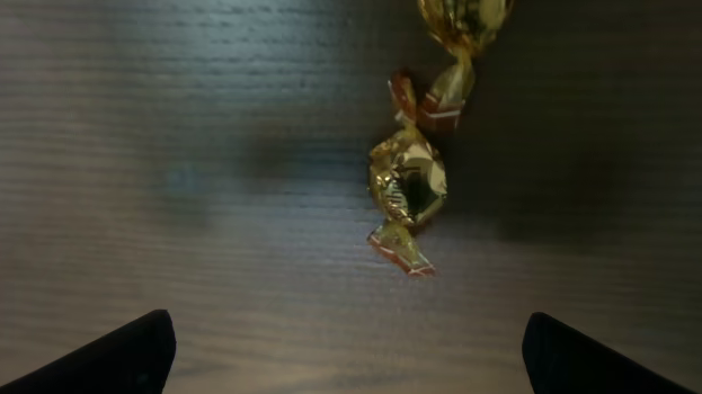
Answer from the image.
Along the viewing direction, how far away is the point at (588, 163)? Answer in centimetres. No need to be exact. 11 centimetres.
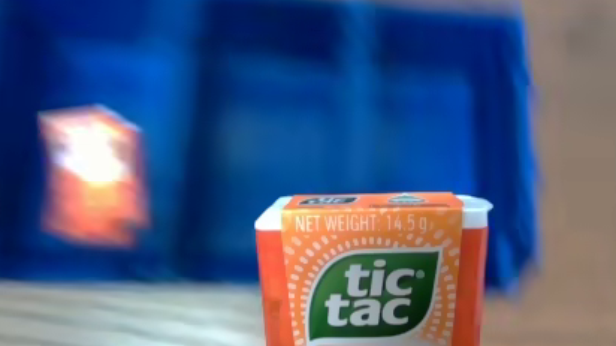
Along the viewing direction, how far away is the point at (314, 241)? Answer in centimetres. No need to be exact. 8 centimetres.
